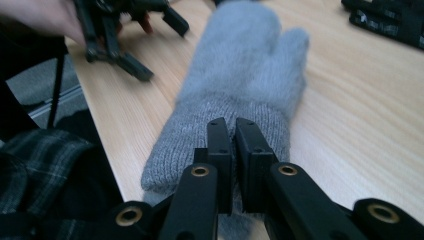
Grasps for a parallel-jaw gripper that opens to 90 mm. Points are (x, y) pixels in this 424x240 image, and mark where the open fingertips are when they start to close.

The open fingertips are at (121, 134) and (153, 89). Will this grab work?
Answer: No

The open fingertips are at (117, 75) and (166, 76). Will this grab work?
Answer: Yes

